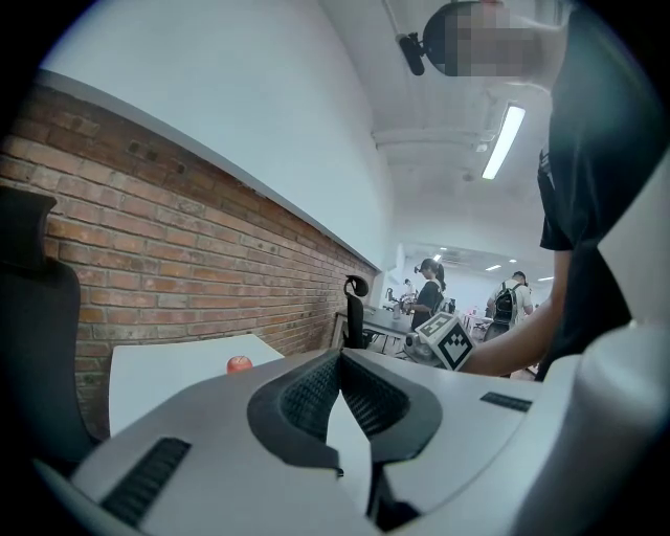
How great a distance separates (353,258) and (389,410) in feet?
6.172

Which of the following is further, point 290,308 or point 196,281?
point 290,308

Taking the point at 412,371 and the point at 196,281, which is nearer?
the point at 412,371

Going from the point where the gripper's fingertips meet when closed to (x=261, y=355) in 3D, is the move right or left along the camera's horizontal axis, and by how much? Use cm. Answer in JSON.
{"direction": "left", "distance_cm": 32.7}

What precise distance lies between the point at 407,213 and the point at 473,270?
243.2cm

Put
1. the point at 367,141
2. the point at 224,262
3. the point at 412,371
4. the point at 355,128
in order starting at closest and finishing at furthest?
1. the point at 412,371
2. the point at 224,262
3. the point at 355,128
4. the point at 367,141

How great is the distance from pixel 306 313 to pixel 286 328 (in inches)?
8.88

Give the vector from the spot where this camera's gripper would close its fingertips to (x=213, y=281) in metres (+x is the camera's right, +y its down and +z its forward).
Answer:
(-0.535, -0.010, 0.458)

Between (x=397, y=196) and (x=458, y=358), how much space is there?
3.439 meters

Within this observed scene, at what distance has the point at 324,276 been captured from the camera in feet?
4.536

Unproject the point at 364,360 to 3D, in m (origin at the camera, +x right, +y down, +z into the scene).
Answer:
(0.017, 0.056, 0.090)

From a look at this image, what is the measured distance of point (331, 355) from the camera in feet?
0.319

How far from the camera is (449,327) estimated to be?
0.705 feet

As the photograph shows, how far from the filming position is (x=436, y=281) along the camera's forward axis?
61.65 inches

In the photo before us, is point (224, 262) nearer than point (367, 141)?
Yes

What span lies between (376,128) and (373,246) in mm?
1556

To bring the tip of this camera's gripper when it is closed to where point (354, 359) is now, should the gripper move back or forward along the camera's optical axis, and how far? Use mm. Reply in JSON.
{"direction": "back", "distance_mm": 19}

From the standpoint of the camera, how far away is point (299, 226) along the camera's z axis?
99.7 centimetres

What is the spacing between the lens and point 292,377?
68mm

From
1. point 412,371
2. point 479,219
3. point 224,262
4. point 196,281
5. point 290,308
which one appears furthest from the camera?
point 479,219

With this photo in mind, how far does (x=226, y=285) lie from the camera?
62.8 cm

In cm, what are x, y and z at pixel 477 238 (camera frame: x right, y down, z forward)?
(262.0, -61.5, 236.5)

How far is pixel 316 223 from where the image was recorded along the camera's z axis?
38.75 inches

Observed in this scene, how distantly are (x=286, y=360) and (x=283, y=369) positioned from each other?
0.037 feet

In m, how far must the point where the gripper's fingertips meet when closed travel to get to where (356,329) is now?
1.145

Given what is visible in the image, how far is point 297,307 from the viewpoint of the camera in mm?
1112

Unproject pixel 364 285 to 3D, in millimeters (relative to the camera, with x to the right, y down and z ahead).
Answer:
(197, 105, 1141)
